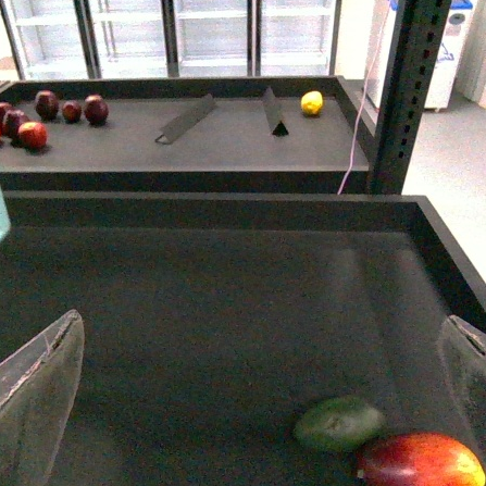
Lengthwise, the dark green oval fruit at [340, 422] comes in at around 8.6 cm.
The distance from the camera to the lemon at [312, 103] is 138.0 cm.
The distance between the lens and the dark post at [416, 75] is 71.5 cm.
